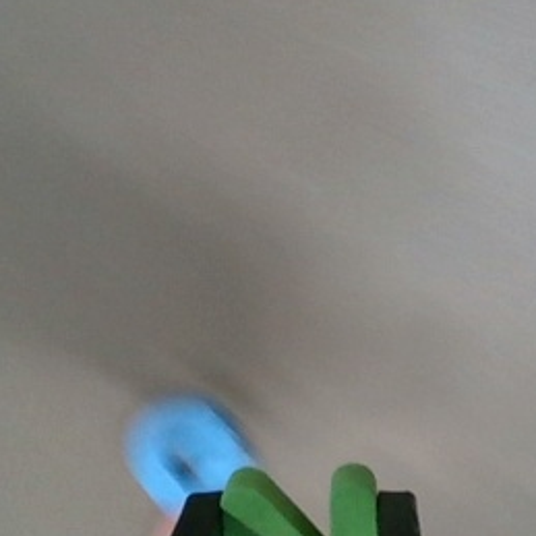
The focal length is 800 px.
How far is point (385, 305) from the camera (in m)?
0.22
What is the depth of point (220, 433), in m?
0.22
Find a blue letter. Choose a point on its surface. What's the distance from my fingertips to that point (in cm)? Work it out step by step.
Where the fingertips would meet: at (299, 534), depth ≈ 16.4 cm
Blue letter: at (183, 450), depth ≈ 22.2 cm
Forward = object depth - fingertip depth = 22.2 - 16.4 = 5.8 cm
Right of the fingertips ≈ -3.6 cm
Down from the fingertips ≈ -0.2 cm
Distance = sqrt(forward^2 + right^2 + down^2) = sqrt(5.8^2 + (-3.6)^2 + (-0.2)^2) = 6.8 cm
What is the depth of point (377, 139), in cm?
20.6
